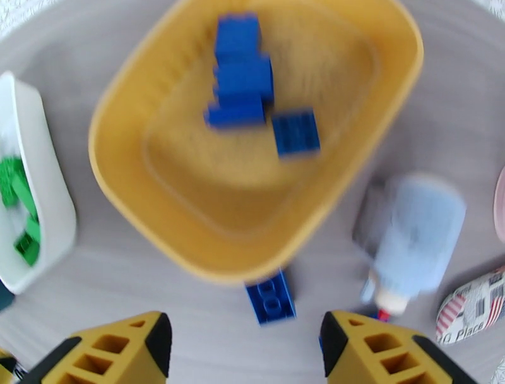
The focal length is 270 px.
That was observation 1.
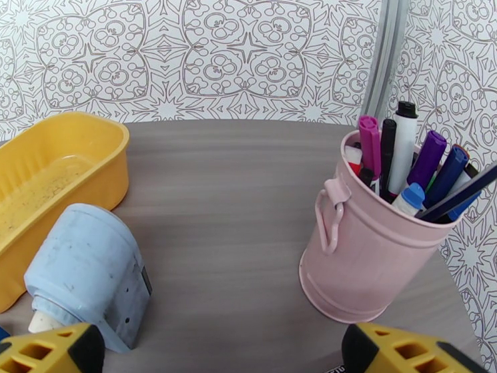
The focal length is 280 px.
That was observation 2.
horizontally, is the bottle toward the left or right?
left
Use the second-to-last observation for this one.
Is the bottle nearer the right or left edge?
right
